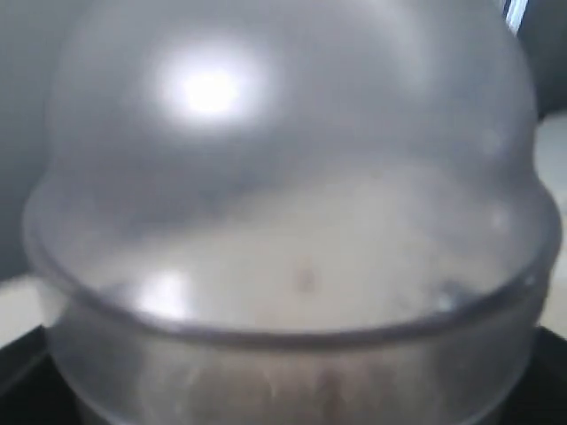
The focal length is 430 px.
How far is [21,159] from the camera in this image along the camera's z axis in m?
0.732

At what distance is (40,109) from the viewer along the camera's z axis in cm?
70.2

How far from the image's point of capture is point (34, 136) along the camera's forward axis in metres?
0.717
